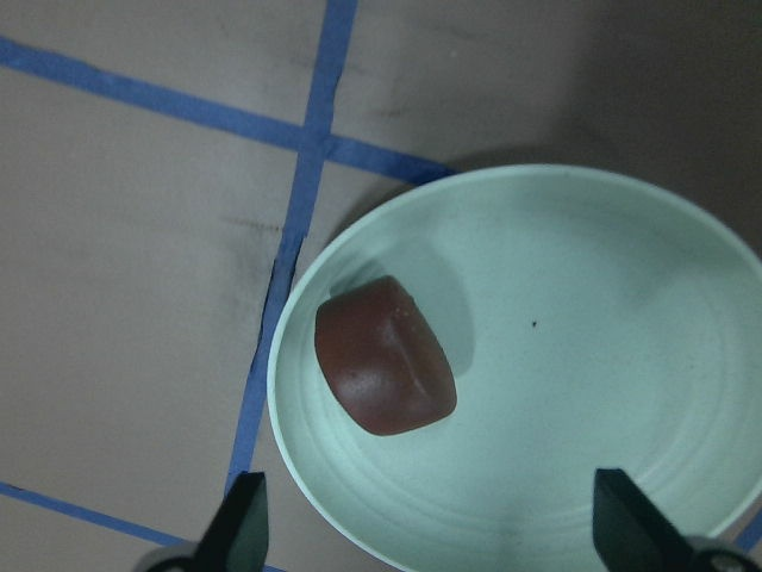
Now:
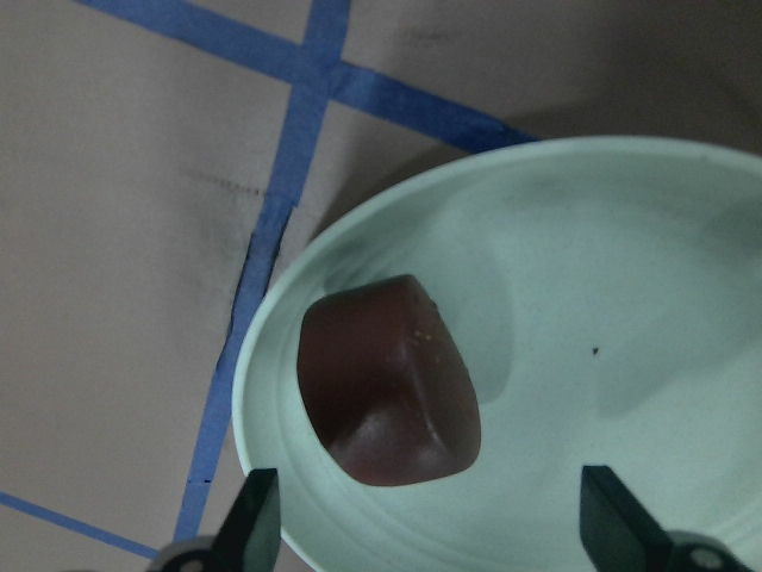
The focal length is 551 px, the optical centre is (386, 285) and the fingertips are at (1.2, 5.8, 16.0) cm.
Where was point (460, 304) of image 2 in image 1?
[430, 297]
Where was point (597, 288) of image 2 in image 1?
[527, 276]
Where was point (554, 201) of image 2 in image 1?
[487, 215]
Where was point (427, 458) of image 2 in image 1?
[416, 408]
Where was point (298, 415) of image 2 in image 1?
[316, 397]
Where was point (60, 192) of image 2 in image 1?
[131, 242]
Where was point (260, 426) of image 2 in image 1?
[288, 405]
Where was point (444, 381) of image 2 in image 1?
[421, 347]
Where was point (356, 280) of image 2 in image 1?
[353, 284]
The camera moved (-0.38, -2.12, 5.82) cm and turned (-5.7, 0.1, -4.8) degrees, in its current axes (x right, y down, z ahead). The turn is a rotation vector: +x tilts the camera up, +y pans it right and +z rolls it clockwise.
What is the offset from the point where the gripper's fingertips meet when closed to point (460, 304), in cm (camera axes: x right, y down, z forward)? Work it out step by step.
In image 1: (430, 297)
Lens distortion: small
Corrected for the turn = (430, 297) rotated by (5.7, -0.1, 4.8) degrees = (430, 246)
Parallax in y = 246 − 304 = -58 px
Pixels from centre = 246 − 285 = -39 px
Depth = (focal length × move down − pixels from centre × move ahead) ÷ parallax = (551 × (-2.12) − (-39) × 5.82) ÷ (-58) = (-1168.12 − (-226.98)) ÷ (-58) = -941.14 ÷ (-58) = 16.2 cm
Right of the camera = (x − centre x) × depth ÷ focal length = (460 − 386) × 16.2 ÷ 551 = 2.2 cm
Down from the camera = (y − centre y) × depth ÷ focal length = (304 − 285) × 16.2 ÷ 551 = 0.6 cm
Offset = (right, down, depth) − fingertips = (2.2, 0.6, 16.2) − (1.2, 5.8, 16.0) = (1.0, -5.2, 0.2) cm
Between the fingers? no
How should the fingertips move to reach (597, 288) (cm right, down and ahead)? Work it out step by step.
In image 1: (527, 276)
Lens distortion: small
Corrected for the turn = (527, 276) rotated by (5.7, -0.1, 4.8) degrees = (529, 233)
Parallax in x = 529 − 597 = -68 px
Pixels from centre = 529 − 386 = 143 px
Depth = (focal length × move right − pixels from centre × move ahead) ÷ parallax = (551 × (-0.38) − 143 × 5.82) ÷ (-68) = (-209.38 − 832.26) ÷ (-68) = -1041.64 ÷ (-68) = 15.3 cm
Right of the camera = (x − centre x) × depth ÷ focal length = (597 − 386) × 15.3 ÷ 551 = 5.9 cm
Down from the camera = (y − centre y) × depth ÷ focal length = (288 − 285) × 15.3 ÷ 551 = 0.1 cm
Offset = (right, down, depth) − fingertips = (5.9, 0.1, 15.3) − (1.2, 5.8, 16.0) = (4.7, -5.7, -0.7) cm
Between the fingers? no
